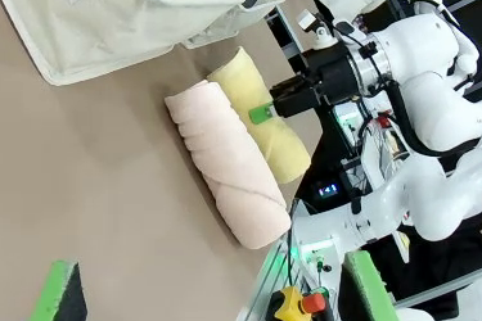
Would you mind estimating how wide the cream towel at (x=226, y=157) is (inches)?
About 3.0 in.
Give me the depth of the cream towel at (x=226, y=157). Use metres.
The depth is 0.544 m.
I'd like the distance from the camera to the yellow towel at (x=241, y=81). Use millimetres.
Looks like 695 mm.
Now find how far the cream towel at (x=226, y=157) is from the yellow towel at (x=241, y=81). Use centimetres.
Looks like 18.8 cm.
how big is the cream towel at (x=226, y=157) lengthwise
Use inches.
I'd put the cream towel at (x=226, y=157) at 8.2 in.
